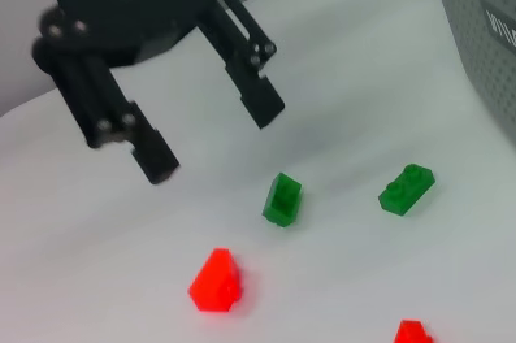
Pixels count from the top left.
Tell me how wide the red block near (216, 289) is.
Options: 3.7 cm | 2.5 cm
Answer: 2.5 cm
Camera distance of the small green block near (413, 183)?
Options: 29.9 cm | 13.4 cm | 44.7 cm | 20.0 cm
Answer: 44.7 cm
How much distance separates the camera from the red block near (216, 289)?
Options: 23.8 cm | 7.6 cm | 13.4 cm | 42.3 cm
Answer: 42.3 cm
